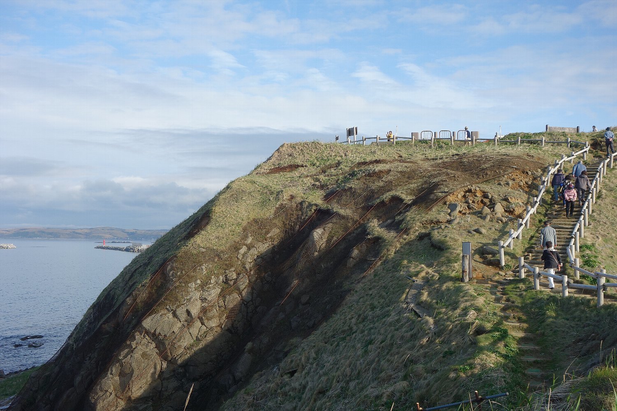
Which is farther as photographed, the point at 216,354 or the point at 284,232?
the point at 284,232

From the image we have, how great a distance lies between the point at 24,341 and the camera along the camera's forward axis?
46.0 meters

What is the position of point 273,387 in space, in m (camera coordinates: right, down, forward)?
(-1.22, 6.42, 16.52)

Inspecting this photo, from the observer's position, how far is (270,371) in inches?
710

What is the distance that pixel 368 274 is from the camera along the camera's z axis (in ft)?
66.1

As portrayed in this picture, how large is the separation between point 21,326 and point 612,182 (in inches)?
2268

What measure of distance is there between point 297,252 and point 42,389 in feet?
51.8

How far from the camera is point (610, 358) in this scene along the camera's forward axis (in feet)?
27.8

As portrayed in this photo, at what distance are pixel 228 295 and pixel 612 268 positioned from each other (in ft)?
54.6

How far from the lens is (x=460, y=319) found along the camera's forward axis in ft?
41.5

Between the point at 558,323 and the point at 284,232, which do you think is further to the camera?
the point at 284,232

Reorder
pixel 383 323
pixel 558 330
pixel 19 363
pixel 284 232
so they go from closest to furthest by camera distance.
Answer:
pixel 558 330, pixel 383 323, pixel 284 232, pixel 19 363

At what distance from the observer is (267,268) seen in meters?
25.1

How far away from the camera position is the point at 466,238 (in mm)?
19984

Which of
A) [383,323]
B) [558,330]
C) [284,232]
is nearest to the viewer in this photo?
[558,330]

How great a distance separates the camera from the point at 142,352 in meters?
21.4

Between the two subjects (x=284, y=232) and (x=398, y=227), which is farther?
(x=284, y=232)

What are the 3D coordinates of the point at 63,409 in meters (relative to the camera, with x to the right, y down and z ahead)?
(-11.75, 9.79, 22.55)

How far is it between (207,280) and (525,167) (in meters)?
19.7

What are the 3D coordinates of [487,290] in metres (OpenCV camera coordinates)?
(5.68, 2.71, 14.88)

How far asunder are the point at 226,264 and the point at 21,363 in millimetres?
26186

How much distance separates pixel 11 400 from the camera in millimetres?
28344

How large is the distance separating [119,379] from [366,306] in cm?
1174
